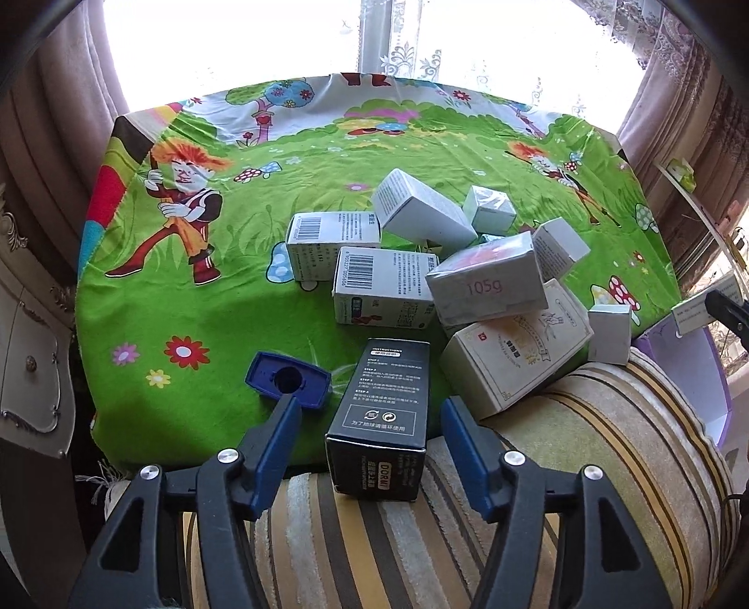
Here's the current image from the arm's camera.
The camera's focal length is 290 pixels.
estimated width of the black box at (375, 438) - 37mm
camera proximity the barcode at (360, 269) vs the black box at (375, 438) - the black box
